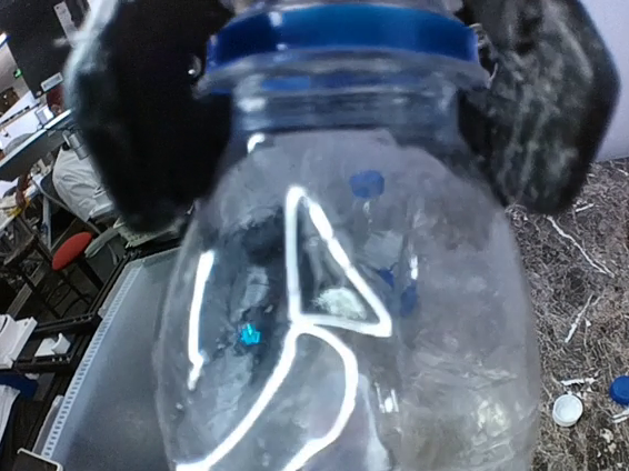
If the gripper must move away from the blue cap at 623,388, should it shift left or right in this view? left
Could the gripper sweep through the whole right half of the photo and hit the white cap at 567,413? yes
